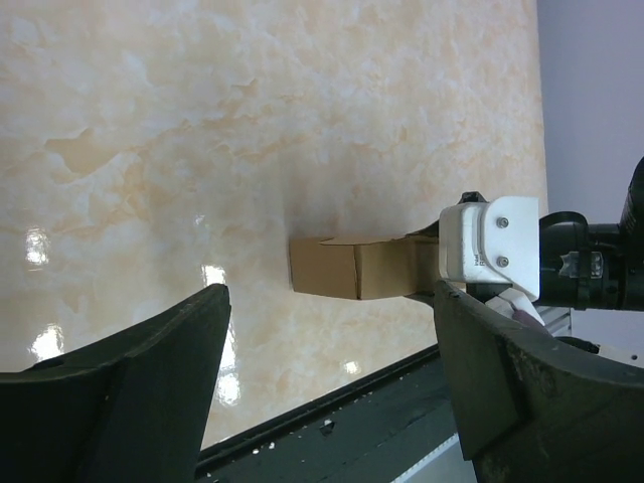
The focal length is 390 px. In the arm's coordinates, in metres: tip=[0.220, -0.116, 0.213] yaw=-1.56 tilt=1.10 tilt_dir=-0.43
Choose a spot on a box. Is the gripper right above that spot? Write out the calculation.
Box: at (343, 267)
Spot straight below the gripper: (165, 280)
Error right in the picture: about 0.115 m
Error up in the picture: about 0.010 m
Picture right, in the arm's axes = (cos(yaw), sin(yaw)) = (cos(-1.56), sin(-1.56)) = (0.011, -1.000)
Picture up, in the arm's axes = (-sin(yaw), cos(yaw)) = (1.000, 0.011)
Move = error right * picture right + error up * picture up = 0.115 * (0.011, -1.000) + 0.010 * (1.000, 0.011) = (0.011, -0.115) m
Goal = tip + move = (0.220, -0.116) + (0.011, -0.115) = (0.231, -0.231) m
Length of the move = sqrt(0.011^2 + (-0.115)^2) = 0.116 m
Lined up (within 0.02 m)? 0.116 >= 0.02, so no
